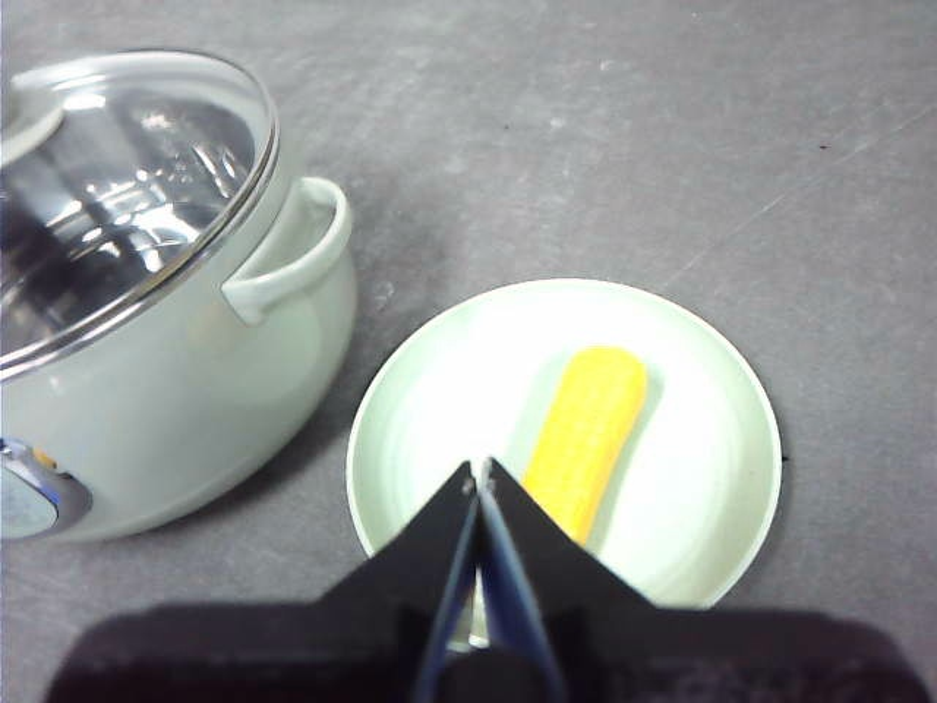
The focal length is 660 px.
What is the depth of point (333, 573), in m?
0.313
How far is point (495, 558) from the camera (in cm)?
10.3
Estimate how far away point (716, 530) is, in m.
0.289
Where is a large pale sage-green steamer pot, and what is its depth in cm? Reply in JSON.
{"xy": [176, 381], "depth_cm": 26.7}
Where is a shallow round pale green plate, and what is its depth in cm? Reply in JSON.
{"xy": [704, 484], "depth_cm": 30.6}
